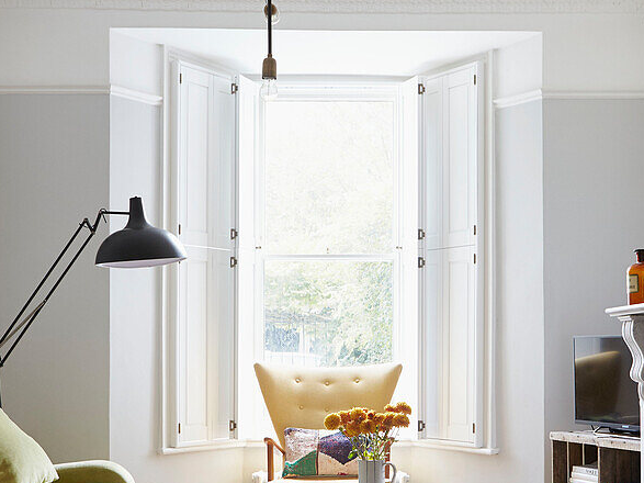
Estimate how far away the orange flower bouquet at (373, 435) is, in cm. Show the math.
Edges: (324, 424), (411, 412)
True span ≈ 34.2 cm
Span in pixels = √((411 − 324)² + (424 − 412)²) = 88 px
Focal length ≈ 900 px
Depth = focal length × true span ÷ span in pixels = 900 × 34.2 ÷ 88 = 349.8 cm
